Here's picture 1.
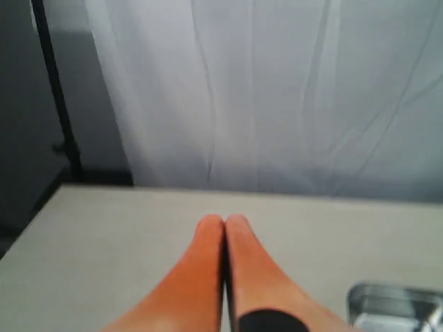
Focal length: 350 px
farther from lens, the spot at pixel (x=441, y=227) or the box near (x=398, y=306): the spot at pixel (x=441, y=227)
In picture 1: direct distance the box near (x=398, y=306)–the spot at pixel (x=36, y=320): 50.4 centimeters
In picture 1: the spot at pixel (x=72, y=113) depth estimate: 77.0 centimeters
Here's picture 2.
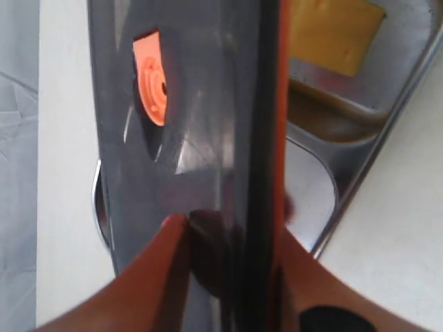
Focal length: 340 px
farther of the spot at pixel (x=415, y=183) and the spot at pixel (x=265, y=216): the spot at pixel (x=415, y=183)
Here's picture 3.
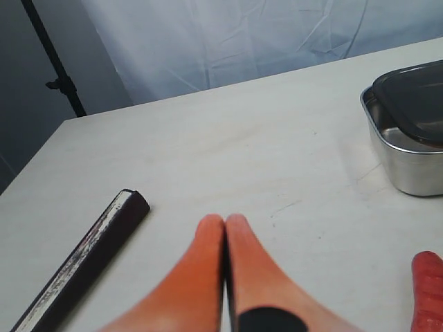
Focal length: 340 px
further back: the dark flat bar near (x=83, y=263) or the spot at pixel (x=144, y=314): the dark flat bar near (x=83, y=263)
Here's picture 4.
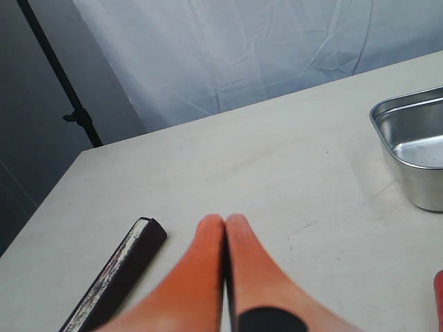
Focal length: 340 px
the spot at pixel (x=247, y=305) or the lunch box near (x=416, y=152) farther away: the lunch box near (x=416, y=152)
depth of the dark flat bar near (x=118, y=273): 36.6 centimeters
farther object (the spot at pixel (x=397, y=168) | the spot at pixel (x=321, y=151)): the spot at pixel (x=321, y=151)
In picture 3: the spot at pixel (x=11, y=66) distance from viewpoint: 81.7 centimeters
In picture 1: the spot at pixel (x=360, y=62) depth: 60.5 centimeters
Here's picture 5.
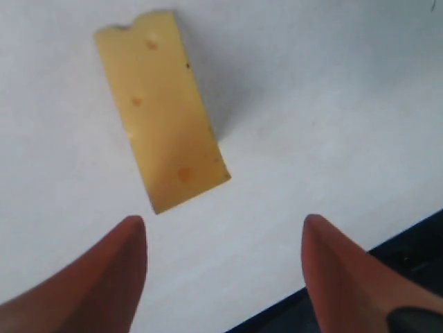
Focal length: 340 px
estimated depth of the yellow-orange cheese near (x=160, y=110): 12.5 centimeters
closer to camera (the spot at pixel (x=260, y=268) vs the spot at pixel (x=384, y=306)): the spot at pixel (x=384, y=306)
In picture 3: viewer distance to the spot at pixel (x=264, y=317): 6.2 centimeters
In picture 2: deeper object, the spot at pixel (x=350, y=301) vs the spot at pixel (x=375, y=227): the spot at pixel (x=375, y=227)
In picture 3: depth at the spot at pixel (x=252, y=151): 47.5 centimeters
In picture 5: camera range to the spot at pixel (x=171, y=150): 12.4 centimeters
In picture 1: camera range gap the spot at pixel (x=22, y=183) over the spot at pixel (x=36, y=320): 45.5 centimeters
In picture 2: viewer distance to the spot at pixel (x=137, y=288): 7.4 centimeters
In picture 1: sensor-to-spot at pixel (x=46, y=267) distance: 58.7 centimeters
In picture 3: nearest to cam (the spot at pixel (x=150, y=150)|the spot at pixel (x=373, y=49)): the spot at pixel (x=150, y=150)
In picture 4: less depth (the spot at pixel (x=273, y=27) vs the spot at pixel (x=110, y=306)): the spot at pixel (x=110, y=306)
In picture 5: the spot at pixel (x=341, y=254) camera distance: 8.9 centimeters
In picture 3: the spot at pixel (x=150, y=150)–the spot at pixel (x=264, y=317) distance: 50.1 centimeters
